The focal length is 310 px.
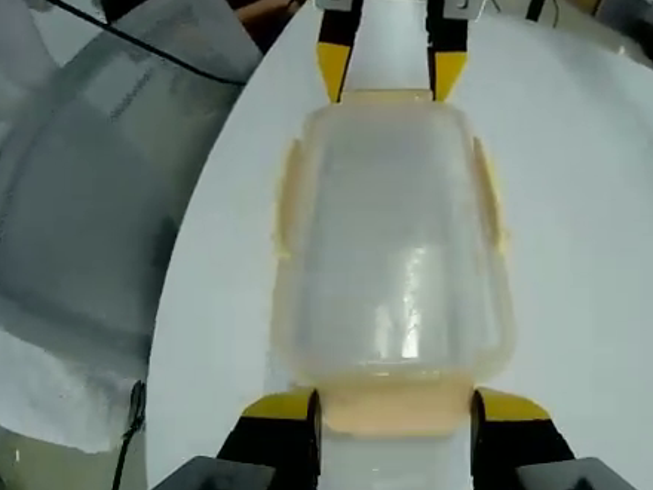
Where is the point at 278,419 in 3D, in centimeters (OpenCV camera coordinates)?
(-1.7, 5.4, 8.7)

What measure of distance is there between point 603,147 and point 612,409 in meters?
0.303

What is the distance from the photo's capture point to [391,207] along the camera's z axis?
0.226 meters

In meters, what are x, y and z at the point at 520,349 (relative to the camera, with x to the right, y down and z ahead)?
(0.134, 0.075, 0.182)

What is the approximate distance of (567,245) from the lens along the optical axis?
0.692 ft

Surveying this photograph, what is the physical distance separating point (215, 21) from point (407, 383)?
453mm

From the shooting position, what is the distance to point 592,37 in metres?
1.908

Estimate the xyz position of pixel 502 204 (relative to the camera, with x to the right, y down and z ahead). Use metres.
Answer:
(0.148, -0.036, 0.237)

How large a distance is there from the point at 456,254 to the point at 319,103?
22.5 centimetres

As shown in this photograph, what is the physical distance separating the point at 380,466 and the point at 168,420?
0.160 m

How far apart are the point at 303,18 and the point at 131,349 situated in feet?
1.817

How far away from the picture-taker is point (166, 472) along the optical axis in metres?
0.172

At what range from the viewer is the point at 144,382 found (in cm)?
21.3

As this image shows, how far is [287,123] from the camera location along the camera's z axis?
31.1 cm

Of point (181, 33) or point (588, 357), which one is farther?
point (181, 33)

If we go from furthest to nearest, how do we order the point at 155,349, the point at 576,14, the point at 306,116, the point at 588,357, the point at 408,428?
the point at 576,14, the point at 306,116, the point at 155,349, the point at 588,357, the point at 408,428

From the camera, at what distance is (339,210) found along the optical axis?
231 millimetres

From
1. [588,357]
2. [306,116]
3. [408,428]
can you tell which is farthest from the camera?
[306,116]

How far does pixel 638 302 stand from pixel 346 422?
27.8 cm

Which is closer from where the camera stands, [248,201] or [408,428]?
[408,428]

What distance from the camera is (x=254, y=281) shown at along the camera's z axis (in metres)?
0.234

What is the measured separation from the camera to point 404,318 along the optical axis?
0.189 m

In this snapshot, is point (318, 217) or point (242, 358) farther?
point (318, 217)
